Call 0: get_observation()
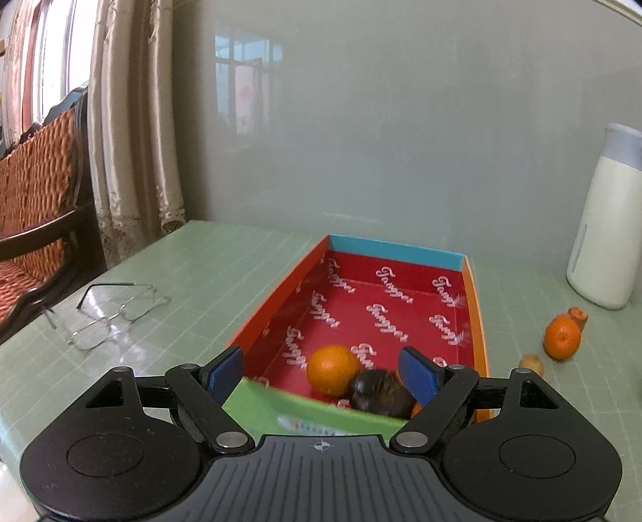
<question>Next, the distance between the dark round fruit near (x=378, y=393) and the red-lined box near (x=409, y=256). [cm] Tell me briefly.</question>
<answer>The distance is about 19.1 cm.</answer>
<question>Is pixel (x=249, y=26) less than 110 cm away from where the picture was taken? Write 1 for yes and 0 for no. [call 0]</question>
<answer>1</answer>
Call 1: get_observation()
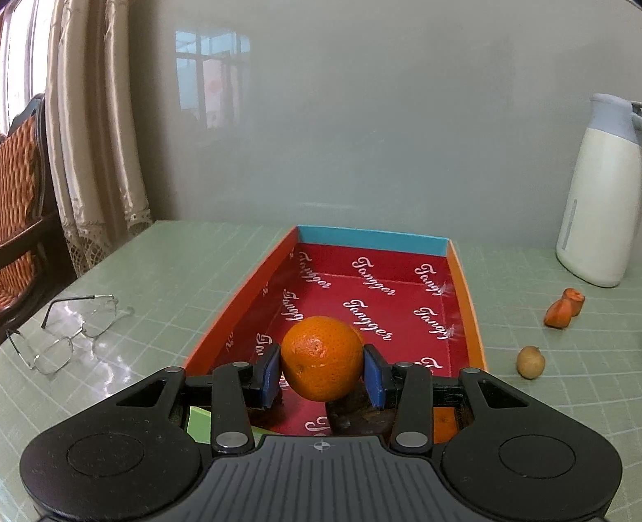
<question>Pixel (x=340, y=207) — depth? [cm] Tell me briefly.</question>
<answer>49.7 cm from the camera.</answer>
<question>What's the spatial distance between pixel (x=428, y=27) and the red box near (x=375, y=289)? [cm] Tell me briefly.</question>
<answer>~38.8 cm</answer>
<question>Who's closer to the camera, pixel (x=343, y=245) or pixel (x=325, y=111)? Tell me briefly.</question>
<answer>Going with pixel (x=343, y=245).</answer>
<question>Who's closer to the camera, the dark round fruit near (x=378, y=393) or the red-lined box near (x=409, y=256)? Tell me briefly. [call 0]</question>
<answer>Looks like the dark round fruit.</answer>
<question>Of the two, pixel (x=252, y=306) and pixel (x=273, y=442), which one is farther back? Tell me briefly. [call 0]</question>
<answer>Probably pixel (x=252, y=306).</answer>
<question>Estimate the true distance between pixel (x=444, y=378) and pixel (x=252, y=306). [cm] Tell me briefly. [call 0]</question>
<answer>The distance is about 25.9 cm.</answer>
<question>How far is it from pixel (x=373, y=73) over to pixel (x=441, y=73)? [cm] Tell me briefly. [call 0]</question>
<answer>Around 10.8 cm, point to point.</answer>
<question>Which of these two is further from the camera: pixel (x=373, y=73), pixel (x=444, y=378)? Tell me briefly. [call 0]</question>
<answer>Pixel (x=373, y=73).</answer>
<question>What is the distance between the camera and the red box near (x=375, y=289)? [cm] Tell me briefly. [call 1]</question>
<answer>31.4 cm.</answer>
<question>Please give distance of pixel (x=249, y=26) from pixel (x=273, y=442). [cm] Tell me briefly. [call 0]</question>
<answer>Around 64.2 cm.</answer>
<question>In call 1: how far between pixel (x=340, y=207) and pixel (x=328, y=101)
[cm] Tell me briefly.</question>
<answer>Straight line: 17.3 cm.</answer>
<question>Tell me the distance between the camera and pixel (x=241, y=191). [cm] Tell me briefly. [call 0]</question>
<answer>About 60.0 cm from the camera.</answer>
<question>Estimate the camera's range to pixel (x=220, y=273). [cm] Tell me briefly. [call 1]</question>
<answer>I'd estimate 35.6 cm.</answer>
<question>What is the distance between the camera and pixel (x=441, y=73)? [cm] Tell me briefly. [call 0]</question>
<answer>Depth: 38.9 cm.</answer>
